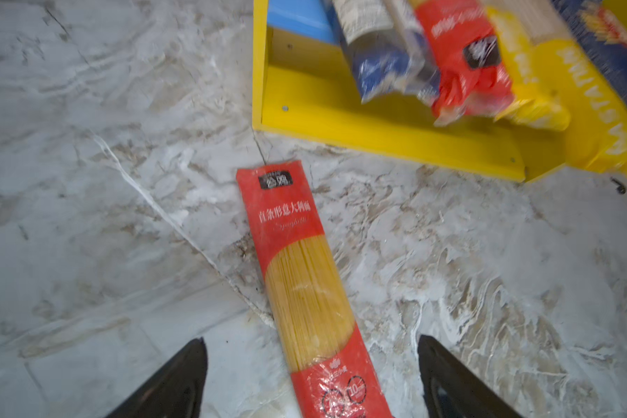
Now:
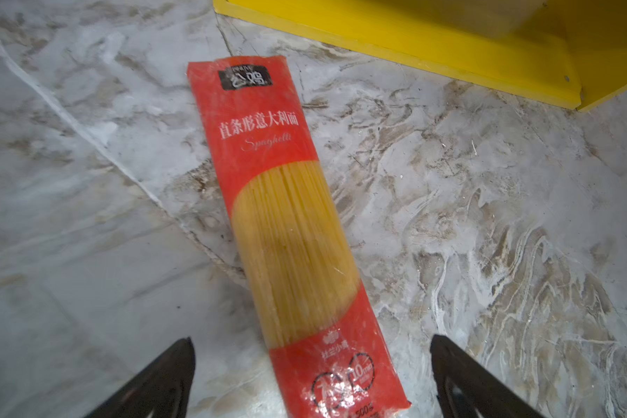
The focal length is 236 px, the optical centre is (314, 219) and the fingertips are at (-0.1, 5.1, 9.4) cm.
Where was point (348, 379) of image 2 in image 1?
[347, 394]
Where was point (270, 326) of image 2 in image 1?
[292, 355]
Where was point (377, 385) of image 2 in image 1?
[368, 401]
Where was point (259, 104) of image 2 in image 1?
[285, 198]
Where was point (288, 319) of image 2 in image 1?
[305, 350]
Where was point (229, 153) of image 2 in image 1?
[265, 232]
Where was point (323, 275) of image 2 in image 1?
[329, 318]
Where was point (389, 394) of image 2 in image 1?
[378, 408]
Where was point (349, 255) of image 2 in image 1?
[347, 303]
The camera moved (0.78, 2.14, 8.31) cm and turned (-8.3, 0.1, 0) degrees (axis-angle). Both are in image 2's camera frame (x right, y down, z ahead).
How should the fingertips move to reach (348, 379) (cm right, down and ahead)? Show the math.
In image 1: (347, 394)
Lens distortion: small, but non-square pixels can throw off triangulation
Estimated depth ≈ 15.1 cm
Right of the camera ≈ 2.2 cm
Down from the camera ≈ 9.5 cm
Offset = (right, down, depth) - fingertips = (2.2, 9.5, 15.1) - (-0.1, 5.1, 9.4) = (2.3, 4.4, 5.7) cm
If I closed now, would that point be between the fingertips? no
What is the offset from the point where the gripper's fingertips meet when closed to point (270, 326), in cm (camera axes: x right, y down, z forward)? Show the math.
In image 1: (292, 355)
Lens distortion: small
Corrected for the turn = (292, 355) rotated by (8.3, -0.1, 0) degrees = (293, 313)
Shift in x = 293 - 270 = 23 px
Pixels from centre = 293 - 314 = -21 px
Depth = (focal length * move right - pixels from centre * move ahead) / shift = (236 * 0.78 - (-21) * 8.31) / 23 = (184.08 - (-174.51)) / 23 = 358.59 / 23 = 15.6 cm
Right of the camera ≈ -2.9 cm
Down from the camera ≈ 6.6 cm
Offset = (right, down, depth) - fingertips = (-2.9, 6.6, 15.6) - (-0.1, 5.1, 9.4) = (-2.8, 1.5, 6.2) cm
If I closed now, would that point be between the fingertips? no
